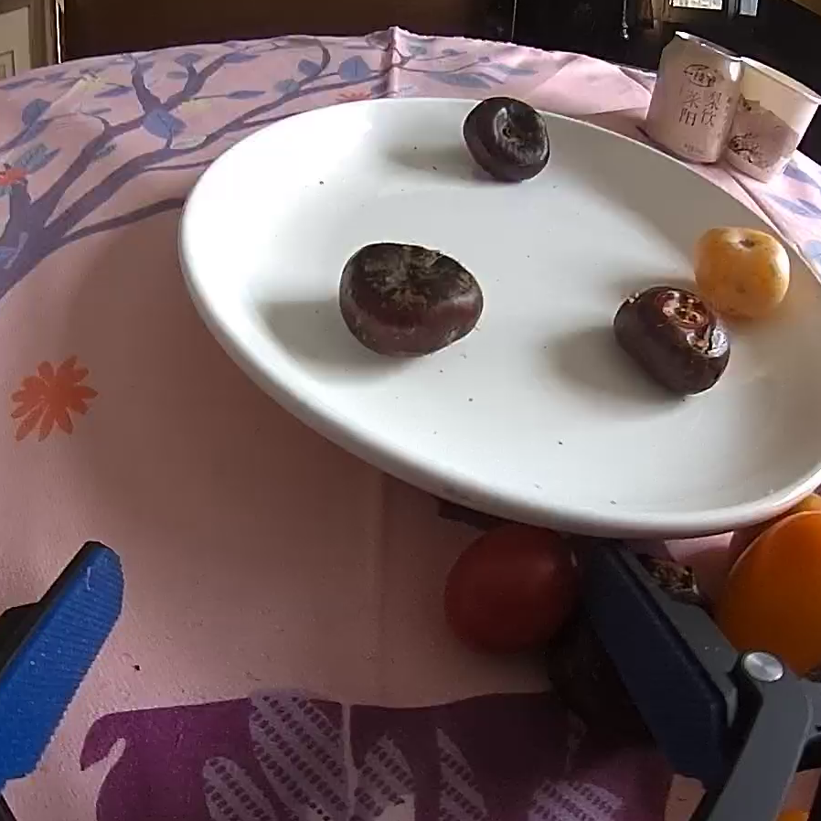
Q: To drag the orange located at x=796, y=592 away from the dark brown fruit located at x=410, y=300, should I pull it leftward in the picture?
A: No.
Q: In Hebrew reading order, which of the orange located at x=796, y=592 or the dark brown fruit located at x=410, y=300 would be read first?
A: The orange.
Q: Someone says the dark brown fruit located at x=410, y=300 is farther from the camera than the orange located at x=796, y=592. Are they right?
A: Yes.
